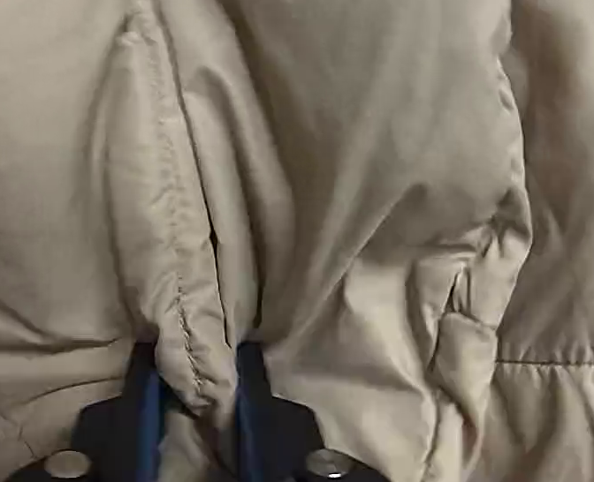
Where along the depth axis is pixel (257, 352), counting from the camera? Answer: about 0.11 m
What's the distance from my viewpoint to pixel (473, 229)? Answer: about 0.11 m
How far away does pixel (59, 191) sit from the point where this was shot? Answer: about 0.10 m
Let me know the depth of pixel (169, 172). Answer: about 0.11 m
Compute the depth of pixel (504, 239) in camera coordinates. Answer: about 0.12 m
Work out how far pixel (288, 357) is from the camera's viewpoint. Answer: about 0.11 m
How far from the camera would you say pixel (138, 430) is? Answer: about 0.08 m
Estimate, in the real 3D scene, the distance from pixel (59, 191) to pixel (257, 352). Answer: about 0.05 m
